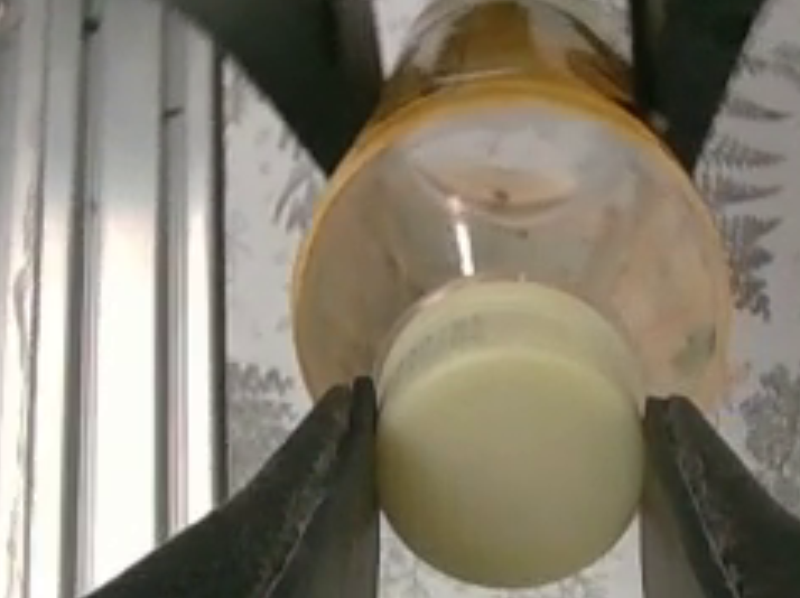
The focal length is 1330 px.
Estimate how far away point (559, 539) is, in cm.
14.1
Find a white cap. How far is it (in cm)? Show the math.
Location: (509, 381)
Endpoints: (510, 280), (510, 586)
Size in pixels = 586 − 280 = 306 px
True size ≈ 3.3 cm
Depth = focal length × true size ÷ size in pixels = 1330 × 3.3 ÷ 306 = 14.3 cm
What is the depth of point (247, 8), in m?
0.21
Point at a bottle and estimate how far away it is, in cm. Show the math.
Location: (515, 263)
Endpoints: (315, 392), (691, 182)
Size in pixels = √((691 − 315)² + (392 − 182)²) = 431 px
True size ≈ 5.6 cm
Depth = focal length × true size ÷ size in pixels = 1330 × 5.6 ÷ 431 = 17.3 cm
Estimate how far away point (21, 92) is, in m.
0.48
